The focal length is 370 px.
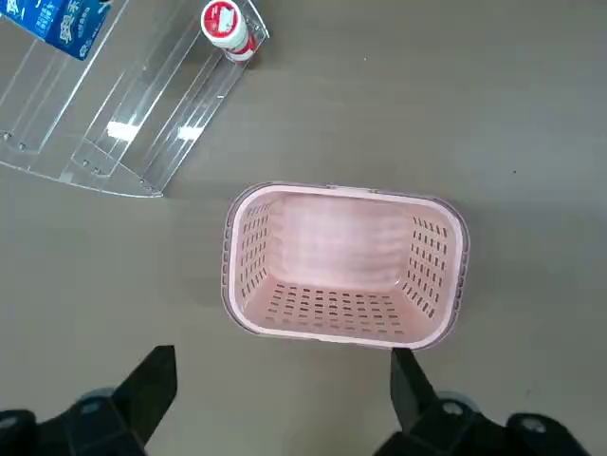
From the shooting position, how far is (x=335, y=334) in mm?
481

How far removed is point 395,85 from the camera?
583 mm

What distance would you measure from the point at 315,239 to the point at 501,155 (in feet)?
1.09

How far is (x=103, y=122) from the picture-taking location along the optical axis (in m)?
0.61

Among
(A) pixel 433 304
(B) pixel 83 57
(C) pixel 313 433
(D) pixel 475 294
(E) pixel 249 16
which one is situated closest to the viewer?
(B) pixel 83 57

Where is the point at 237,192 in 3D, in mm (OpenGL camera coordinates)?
(-114, 69, -622)

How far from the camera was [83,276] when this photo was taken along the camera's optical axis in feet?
2.16

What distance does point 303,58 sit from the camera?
583mm

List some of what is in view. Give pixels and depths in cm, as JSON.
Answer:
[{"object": "pink basket", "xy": [332, 310], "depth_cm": 55.9}]

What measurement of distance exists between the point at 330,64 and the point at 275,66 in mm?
88

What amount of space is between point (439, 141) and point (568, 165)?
213mm

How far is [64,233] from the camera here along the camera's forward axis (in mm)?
645

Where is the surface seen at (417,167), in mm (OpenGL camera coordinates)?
(185, 107, -602)

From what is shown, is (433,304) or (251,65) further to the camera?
(251,65)

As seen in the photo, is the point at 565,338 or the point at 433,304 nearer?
the point at 433,304

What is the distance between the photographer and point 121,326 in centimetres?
67.0

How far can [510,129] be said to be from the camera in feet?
1.92

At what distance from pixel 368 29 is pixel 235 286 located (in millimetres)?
440
